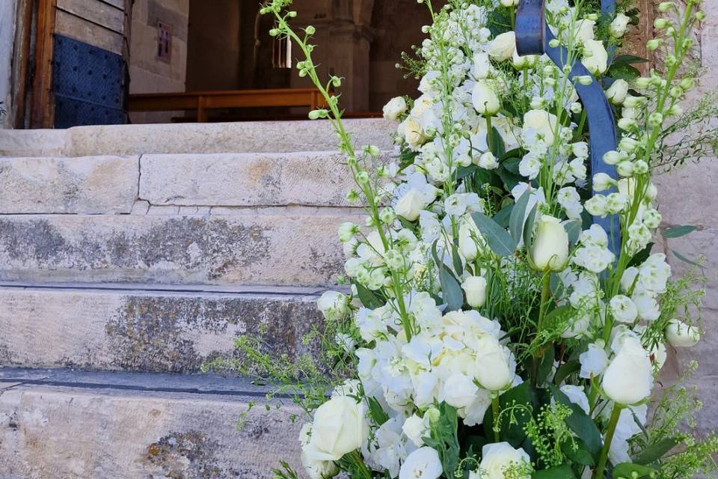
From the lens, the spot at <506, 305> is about 42.1 inches away.
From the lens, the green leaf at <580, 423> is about 40.0 inches away.
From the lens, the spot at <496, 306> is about 42.5 inches away.
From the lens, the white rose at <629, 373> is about 37.4 inches away.
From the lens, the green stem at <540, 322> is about 41.2 inches away.
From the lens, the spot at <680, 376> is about 60.1 inches away.
